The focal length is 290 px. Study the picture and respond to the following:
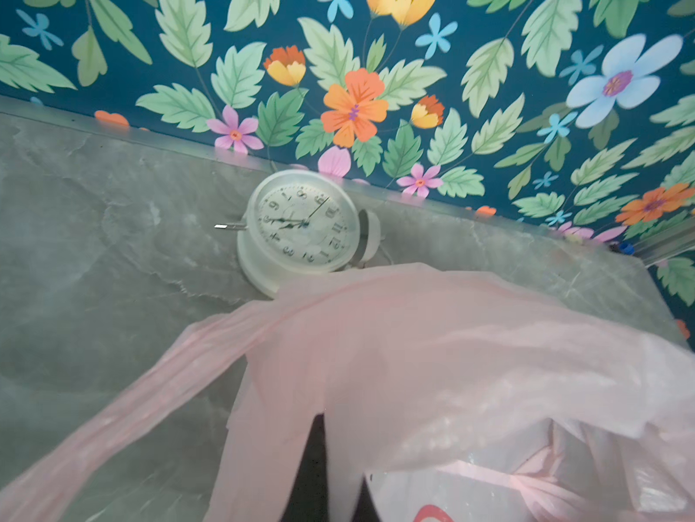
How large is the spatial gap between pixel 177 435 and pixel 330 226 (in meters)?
0.192

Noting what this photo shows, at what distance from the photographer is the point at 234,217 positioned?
11.59 inches

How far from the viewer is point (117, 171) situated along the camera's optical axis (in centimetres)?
27.2

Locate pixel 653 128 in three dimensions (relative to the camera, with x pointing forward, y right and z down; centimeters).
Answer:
(36.5, 35.9, -14.5)

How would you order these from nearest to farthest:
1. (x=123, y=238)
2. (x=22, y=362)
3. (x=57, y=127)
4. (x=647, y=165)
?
(x=22, y=362) → (x=123, y=238) → (x=57, y=127) → (x=647, y=165)

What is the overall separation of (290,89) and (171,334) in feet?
0.807

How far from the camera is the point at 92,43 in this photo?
0.254 meters

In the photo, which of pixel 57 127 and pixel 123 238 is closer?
pixel 123 238

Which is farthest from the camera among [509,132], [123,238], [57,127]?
[509,132]

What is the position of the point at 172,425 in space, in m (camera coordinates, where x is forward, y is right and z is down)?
(0.202, -0.126, 0.110)

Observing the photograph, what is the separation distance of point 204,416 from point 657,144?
0.573 m

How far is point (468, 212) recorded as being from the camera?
1.493 feet

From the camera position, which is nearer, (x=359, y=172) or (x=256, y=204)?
(x=256, y=204)

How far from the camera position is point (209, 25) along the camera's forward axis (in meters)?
0.252

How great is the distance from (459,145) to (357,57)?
164mm

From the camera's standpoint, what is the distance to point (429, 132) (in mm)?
350

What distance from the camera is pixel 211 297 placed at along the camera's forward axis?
0.821ft

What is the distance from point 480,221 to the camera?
45.2 centimetres

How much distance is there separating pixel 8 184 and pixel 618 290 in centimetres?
74.5

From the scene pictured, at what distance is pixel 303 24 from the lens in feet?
0.841

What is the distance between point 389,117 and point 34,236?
34.4cm

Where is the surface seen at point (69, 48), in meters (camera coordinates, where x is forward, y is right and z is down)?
(0.256, -0.255, -0.182)
